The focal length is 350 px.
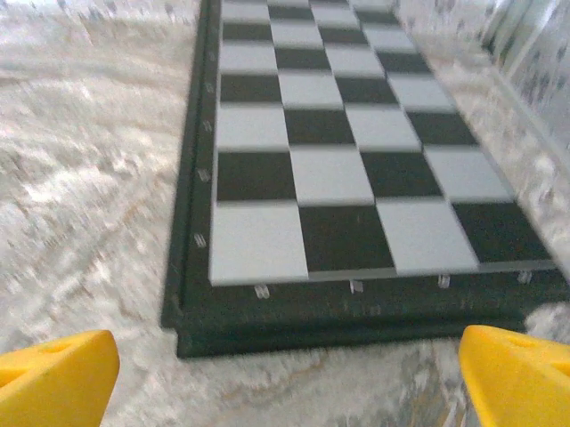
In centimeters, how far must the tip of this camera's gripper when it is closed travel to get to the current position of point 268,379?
8.0

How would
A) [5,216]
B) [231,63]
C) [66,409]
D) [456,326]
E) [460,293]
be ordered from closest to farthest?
[66,409] → [460,293] → [456,326] → [5,216] → [231,63]

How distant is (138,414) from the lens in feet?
0.488

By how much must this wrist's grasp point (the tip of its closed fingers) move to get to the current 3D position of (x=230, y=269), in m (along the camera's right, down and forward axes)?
(-0.024, -0.012, 0.053)

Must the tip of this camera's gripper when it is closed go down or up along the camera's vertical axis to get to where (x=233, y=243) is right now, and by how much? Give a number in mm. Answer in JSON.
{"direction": "up", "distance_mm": 22}

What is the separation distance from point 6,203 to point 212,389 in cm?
17.1

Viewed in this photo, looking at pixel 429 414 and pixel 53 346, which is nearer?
pixel 53 346

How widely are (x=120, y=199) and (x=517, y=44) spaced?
1.532 ft

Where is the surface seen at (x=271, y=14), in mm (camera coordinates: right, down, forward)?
(-13, -173, 299)

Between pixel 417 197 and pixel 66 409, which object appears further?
pixel 417 197

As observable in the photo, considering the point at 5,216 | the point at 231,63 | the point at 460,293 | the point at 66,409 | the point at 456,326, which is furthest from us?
the point at 231,63

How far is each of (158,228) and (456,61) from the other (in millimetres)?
341

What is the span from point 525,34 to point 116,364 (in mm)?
508

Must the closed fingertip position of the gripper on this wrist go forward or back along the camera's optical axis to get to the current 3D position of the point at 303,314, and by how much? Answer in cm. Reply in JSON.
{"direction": "forward", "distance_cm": 4.3}

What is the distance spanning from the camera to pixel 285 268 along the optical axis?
0.487 ft

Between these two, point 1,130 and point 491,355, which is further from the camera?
point 1,130

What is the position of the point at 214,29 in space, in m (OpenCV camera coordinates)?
(-0.057, -0.147, 0.275)

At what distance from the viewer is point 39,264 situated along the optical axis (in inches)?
7.38

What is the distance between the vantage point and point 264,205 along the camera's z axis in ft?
0.552

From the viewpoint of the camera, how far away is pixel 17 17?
13.68 inches

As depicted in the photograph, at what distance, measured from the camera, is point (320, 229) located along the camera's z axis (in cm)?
16.2

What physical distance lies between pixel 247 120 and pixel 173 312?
0.122 meters

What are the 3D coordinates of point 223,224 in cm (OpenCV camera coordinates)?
(-2.9, 0.5, 16.0)

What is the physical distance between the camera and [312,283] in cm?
14.5

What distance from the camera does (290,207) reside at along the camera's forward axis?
16.9cm

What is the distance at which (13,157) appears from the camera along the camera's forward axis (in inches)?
9.16

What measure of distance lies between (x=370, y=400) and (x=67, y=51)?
0.372m
